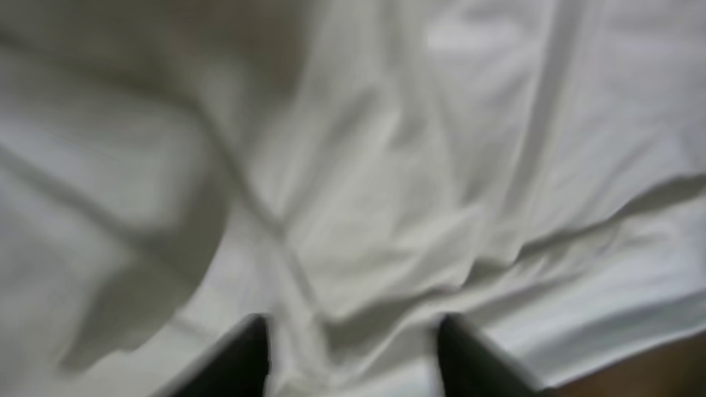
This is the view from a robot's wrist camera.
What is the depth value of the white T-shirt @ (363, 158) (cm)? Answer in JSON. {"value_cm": 18}
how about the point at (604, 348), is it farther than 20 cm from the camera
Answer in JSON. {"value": true}
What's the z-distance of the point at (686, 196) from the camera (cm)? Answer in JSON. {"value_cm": 29}
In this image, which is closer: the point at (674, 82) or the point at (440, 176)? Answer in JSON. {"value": "point at (440, 176)"}
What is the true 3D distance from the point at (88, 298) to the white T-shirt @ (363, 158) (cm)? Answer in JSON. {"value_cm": 13}
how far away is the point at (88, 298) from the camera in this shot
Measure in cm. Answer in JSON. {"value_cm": 15}
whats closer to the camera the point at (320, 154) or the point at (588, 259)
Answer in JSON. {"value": "point at (320, 154)"}
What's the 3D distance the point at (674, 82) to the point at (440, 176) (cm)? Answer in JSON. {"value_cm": 19}
